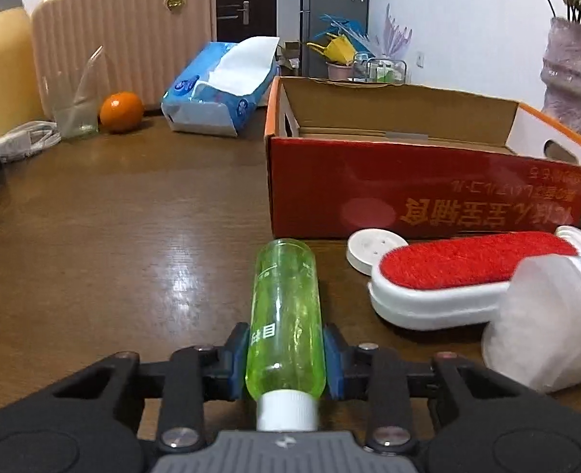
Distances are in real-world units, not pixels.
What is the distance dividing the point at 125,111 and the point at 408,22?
200.5 centimetres

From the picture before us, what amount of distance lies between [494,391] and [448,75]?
1739 mm

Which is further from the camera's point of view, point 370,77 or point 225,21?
point 225,21

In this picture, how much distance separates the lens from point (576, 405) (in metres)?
0.126

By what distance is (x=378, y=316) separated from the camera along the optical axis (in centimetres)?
18.7

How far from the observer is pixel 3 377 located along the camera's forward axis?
0.138 meters

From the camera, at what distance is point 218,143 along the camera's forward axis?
0.400 m

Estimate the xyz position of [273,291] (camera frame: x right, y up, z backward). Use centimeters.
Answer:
(-0.7, -2.3, -15.1)

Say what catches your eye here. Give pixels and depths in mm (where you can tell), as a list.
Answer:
- table [97, 230]: 254 mm
- red-topped brush [467, 279]: 159 mm
- clear cup [74, 109]
- yellow jug [7, 55]: 421 mm
- pink suitcase [120, 50]: 449 mm
- tissue pack [220, 88]: 367 mm

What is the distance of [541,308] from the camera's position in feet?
0.389

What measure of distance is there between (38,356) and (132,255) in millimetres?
96

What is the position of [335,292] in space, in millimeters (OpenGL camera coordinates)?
(25, -32, -203)

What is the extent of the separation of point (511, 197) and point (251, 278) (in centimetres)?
19.2

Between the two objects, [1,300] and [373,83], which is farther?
[373,83]

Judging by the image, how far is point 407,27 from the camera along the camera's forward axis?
185.1 centimetres

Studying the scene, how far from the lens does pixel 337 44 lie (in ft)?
7.889

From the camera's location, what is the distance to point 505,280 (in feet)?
0.512

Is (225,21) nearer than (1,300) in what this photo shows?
No
